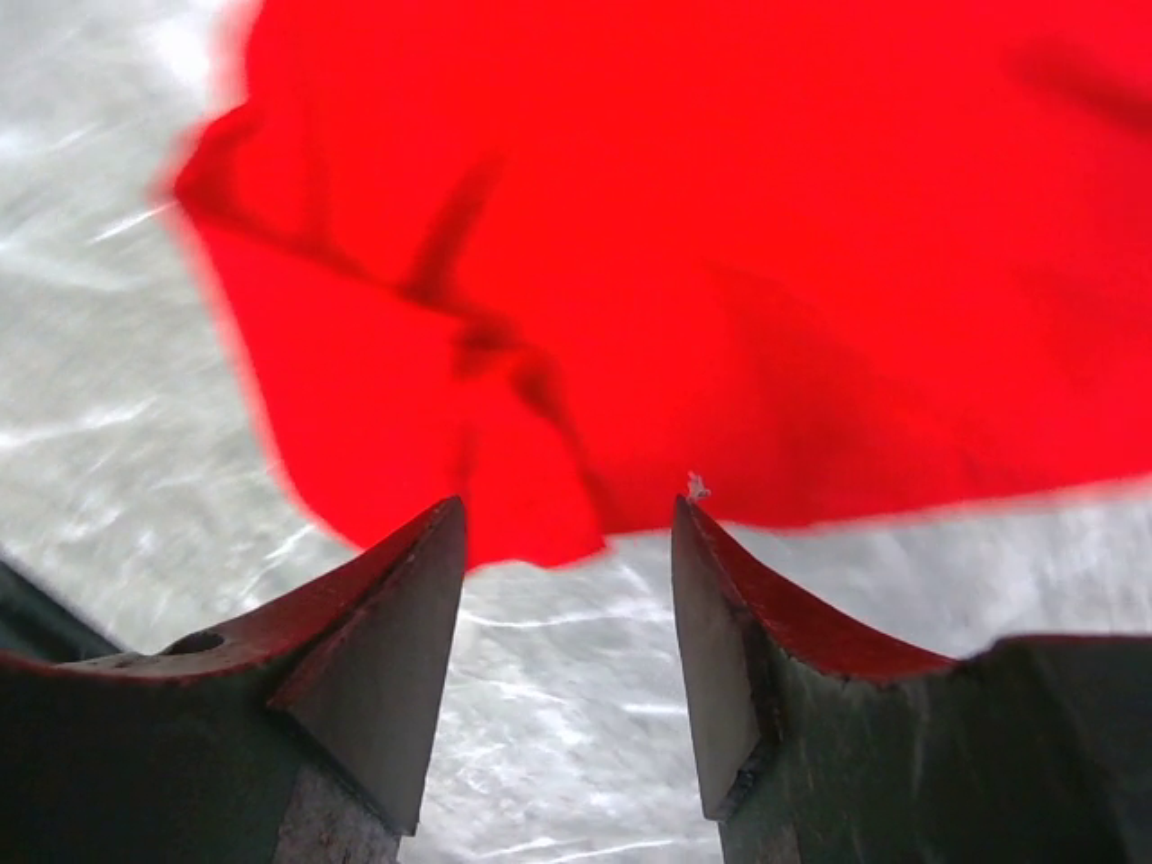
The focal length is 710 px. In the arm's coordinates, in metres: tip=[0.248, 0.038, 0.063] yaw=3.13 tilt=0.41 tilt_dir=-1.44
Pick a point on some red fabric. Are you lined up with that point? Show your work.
Red fabric: at (558, 256)
Spot straight below the gripper: (585, 410)
Offset right in the image ≈ -0.005 m
Offset up in the image ≈ 0.043 m
Image right, in the arm's axes = (cos(yaw), sin(yaw)) = (cos(3.13), sin(3.13)) = (-1.000, 0.012)
Image up, in the arm's axes = (-sin(yaw), cos(yaw)) = (-0.012, -1.000)
Move = offset right × image right + offset up × image up = -0.005 × (-1.000, 0.012) + 0.043 × (-0.012, -1.000) = (0.004, -0.043) m
Goal = tip + move = (0.248, 0.038) + (0.004, -0.043) = (0.252, -0.005) m
Distance to move = √(0.004² + (-0.043)²) = 0.043 m
Lined up (within 0.02 m)? 0.043 ≥ 0.02, so no
